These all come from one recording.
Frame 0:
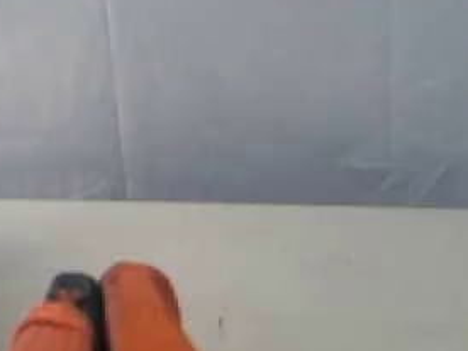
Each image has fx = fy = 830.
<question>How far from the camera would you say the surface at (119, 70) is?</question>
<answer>78.2 cm.</answer>
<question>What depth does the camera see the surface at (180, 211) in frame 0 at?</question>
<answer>71.7 cm.</answer>
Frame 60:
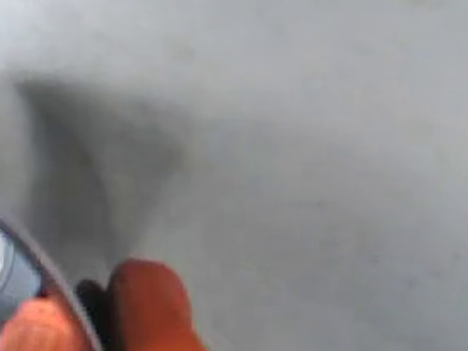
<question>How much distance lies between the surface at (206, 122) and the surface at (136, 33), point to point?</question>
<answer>2.2 cm.</answer>
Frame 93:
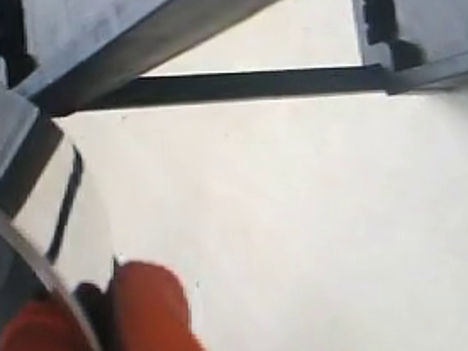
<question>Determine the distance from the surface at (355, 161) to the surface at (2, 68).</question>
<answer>19.4 cm.</answer>
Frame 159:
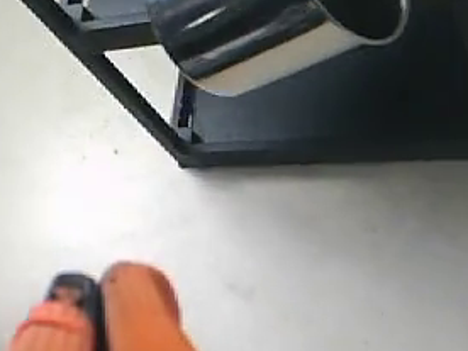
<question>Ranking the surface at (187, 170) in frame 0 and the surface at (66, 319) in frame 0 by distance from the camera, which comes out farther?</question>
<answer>The surface at (187, 170) in frame 0.</answer>
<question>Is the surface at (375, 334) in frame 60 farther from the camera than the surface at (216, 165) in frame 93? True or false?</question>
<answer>False.</answer>
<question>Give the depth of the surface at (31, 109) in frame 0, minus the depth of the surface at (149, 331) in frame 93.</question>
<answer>71.9 cm.</answer>
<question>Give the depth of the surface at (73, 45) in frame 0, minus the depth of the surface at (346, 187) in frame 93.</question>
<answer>35.2 cm.</answer>
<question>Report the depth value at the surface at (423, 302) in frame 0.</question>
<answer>57.7 cm.</answer>
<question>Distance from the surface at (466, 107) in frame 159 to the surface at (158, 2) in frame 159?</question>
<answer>25.0 cm.</answer>
